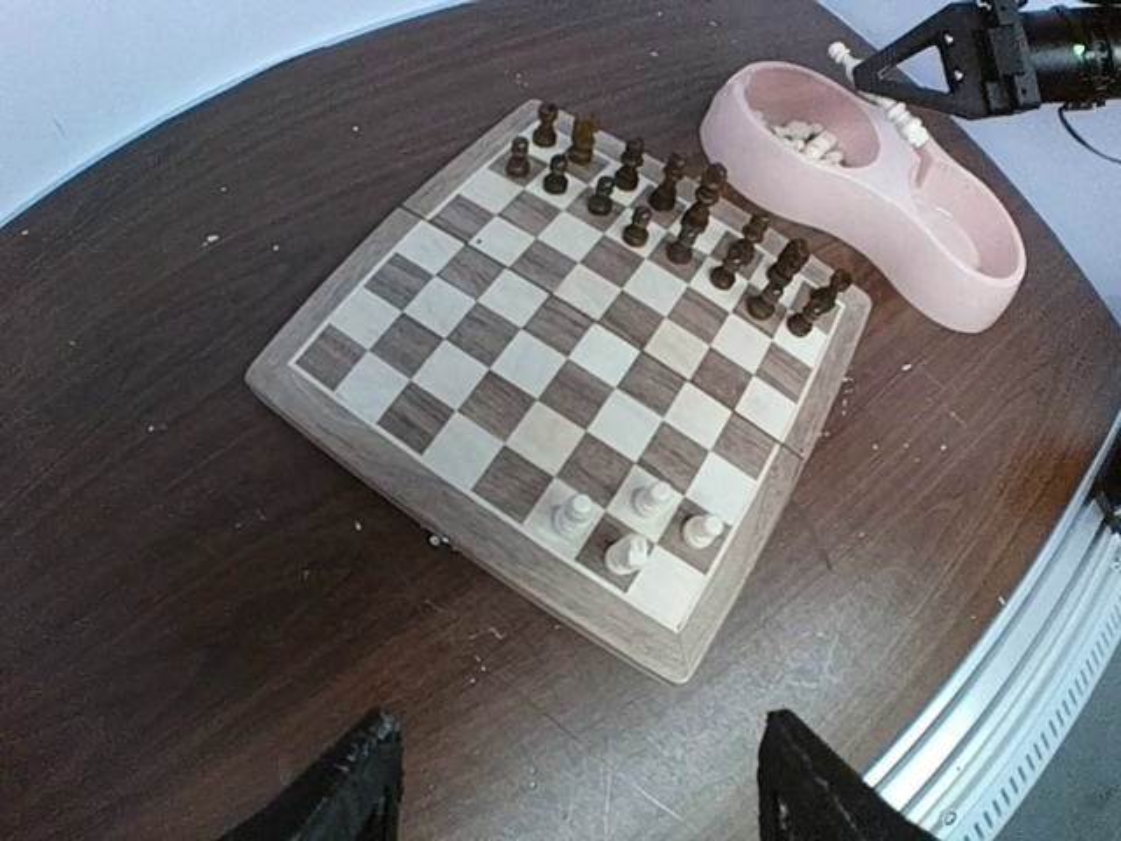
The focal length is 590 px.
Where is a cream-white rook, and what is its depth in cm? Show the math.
Location: (573, 515)
Opposite edges: (558, 532), (590, 499)
Size in pixels = sqrt((590 - 558)^2 + (532 - 499)^2) = 46 px
Actual size: about 2.3 cm
Distance = focal length * actual size / size in pixels = 590 * 2.3 / 46 = 29.5 cm
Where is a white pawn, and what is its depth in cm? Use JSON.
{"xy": [627, 556], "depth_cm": 25.4}
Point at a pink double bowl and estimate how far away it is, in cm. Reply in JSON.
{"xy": [901, 202], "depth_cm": 37.4}
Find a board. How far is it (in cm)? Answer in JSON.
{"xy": [500, 360], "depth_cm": 31.4}
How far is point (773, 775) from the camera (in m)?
0.085
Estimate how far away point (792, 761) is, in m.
0.077
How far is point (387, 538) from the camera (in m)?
0.299
